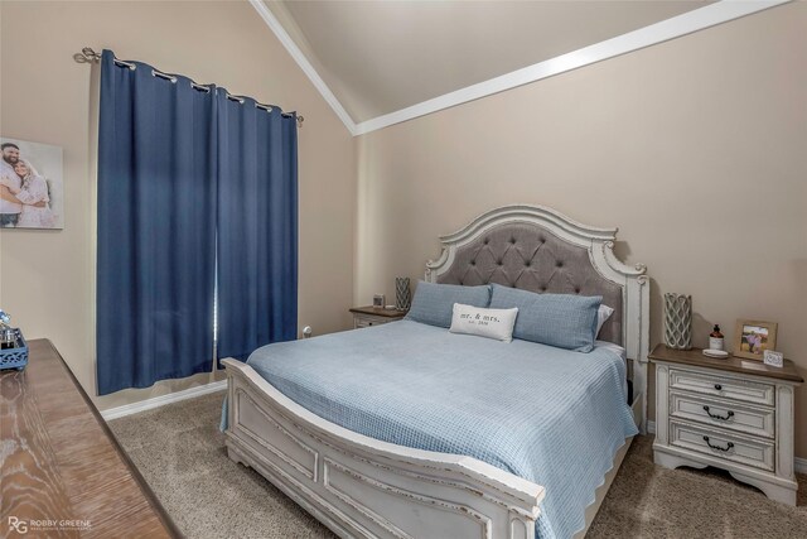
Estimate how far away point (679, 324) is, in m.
2.209
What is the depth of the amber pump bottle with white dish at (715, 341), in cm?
210.0
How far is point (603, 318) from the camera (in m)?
2.419
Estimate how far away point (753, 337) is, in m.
2.021
